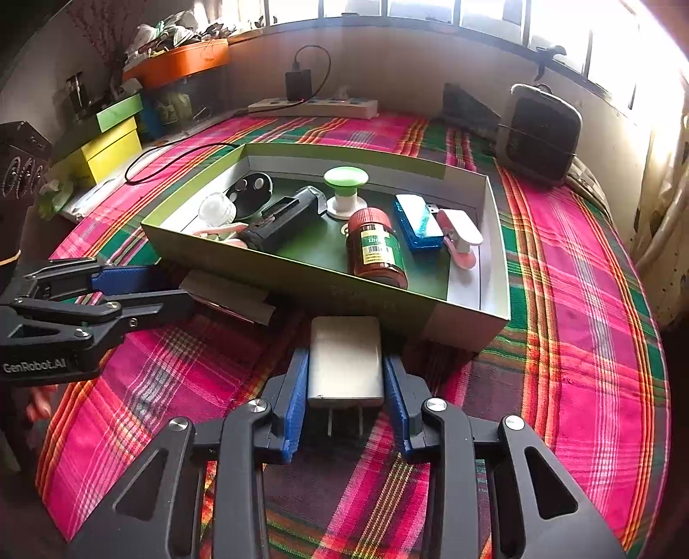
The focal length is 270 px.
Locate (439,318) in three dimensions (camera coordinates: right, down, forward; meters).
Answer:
(0.045, 0.014, 0.118)

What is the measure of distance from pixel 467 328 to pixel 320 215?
0.133 meters

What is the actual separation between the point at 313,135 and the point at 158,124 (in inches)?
18.38

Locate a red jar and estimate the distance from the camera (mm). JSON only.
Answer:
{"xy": [375, 249], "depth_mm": 132}

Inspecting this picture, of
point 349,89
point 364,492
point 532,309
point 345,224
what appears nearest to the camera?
point 364,492

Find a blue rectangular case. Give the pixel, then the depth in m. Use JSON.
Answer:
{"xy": [417, 220], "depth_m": 0.173}

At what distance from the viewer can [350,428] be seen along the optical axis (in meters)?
0.109

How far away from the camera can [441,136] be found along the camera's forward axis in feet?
1.155

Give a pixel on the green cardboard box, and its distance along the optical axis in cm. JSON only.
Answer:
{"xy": [301, 281], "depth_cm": 13.0}

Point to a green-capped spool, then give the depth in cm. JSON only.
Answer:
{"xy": [345, 187], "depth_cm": 17.6}

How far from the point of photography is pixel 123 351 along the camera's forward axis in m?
0.127

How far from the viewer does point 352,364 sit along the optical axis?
108 mm

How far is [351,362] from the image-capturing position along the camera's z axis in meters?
0.108

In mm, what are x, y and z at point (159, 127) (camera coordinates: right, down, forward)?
(-451, -399, 443)

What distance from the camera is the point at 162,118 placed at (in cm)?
43.4

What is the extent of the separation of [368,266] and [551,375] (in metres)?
0.131

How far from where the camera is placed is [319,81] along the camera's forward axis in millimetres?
443

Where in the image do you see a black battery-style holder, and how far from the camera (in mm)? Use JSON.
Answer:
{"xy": [286, 221], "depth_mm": 169}

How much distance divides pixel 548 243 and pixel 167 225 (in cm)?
33.8

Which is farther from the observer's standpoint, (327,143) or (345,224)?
(327,143)

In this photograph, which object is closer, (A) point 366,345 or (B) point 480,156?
(A) point 366,345

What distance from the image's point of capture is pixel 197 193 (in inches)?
7.85

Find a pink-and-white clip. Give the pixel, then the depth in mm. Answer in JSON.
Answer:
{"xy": [460, 241], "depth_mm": 155}
